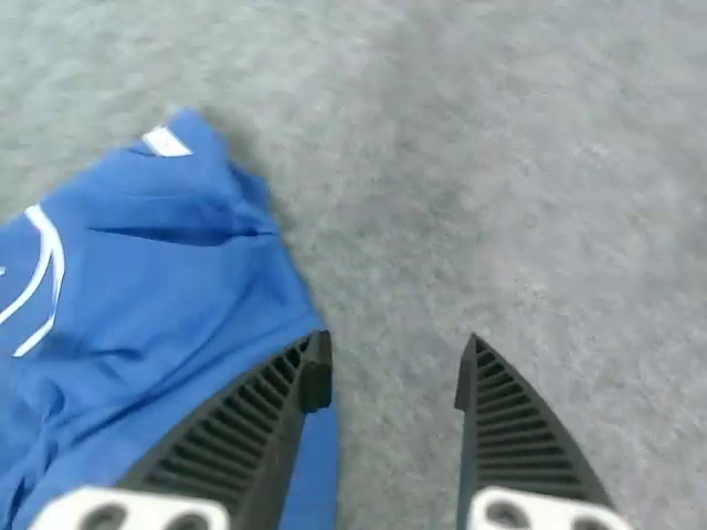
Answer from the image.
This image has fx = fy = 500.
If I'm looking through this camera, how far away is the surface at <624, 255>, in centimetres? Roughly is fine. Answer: 26 centimetres.
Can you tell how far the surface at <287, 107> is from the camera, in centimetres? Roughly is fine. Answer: 28 centimetres.
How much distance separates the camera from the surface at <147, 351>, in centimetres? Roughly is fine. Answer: 24 centimetres.
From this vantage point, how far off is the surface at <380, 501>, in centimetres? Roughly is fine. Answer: 23 centimetres.
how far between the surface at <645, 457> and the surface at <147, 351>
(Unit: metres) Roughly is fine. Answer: 0.24 metres.
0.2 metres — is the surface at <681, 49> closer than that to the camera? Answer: No.
